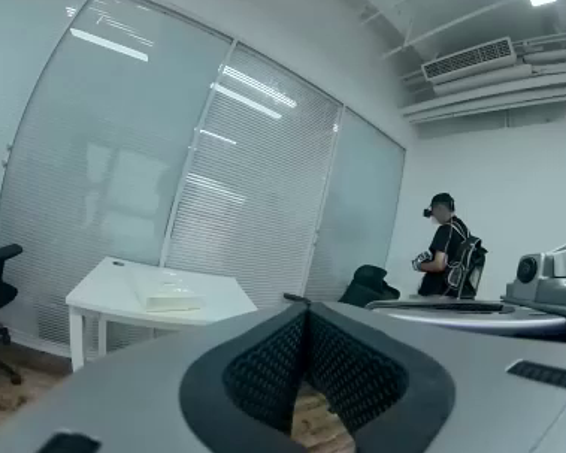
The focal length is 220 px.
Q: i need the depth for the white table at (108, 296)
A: about 2.5 ft
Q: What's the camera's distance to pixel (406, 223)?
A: about 7.5 ft
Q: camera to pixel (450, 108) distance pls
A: about 5.8 ft
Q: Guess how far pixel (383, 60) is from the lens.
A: about 6.5 ft
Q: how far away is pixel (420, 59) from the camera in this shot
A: about 6.5 ft
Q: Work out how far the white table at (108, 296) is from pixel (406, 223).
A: about 8.4 ft
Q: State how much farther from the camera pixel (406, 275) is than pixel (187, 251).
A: about 2.6 ft
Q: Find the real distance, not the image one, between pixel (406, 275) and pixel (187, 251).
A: about 6.9 ft
